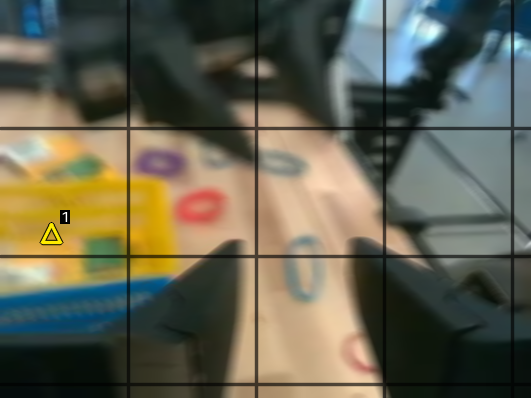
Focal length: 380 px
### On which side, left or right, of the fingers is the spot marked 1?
Left

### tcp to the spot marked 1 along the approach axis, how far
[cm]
21.3 cm

